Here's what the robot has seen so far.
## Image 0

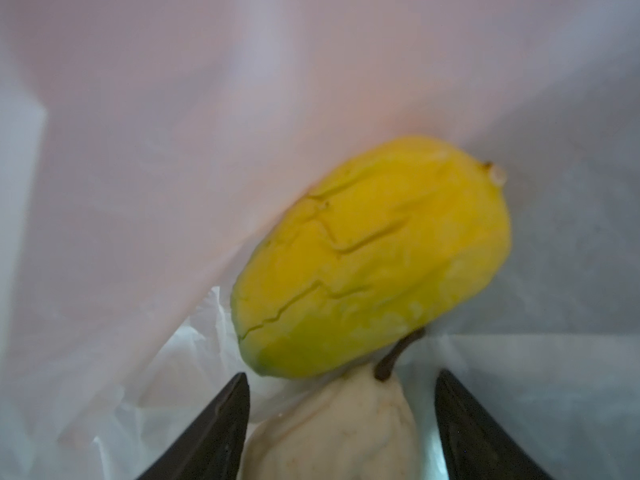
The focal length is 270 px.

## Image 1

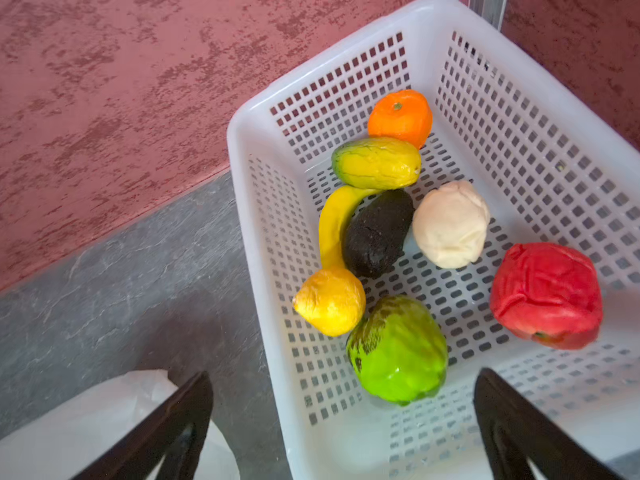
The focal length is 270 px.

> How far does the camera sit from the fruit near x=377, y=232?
I'd say 0.248 m.
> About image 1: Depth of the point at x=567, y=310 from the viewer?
Approximately 0.163 m.
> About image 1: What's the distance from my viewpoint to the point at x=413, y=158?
The point at x=413, y=158 sits about 0.241 m away.
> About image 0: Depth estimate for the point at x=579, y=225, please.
Roughly 0.062 m from the viewpoint.
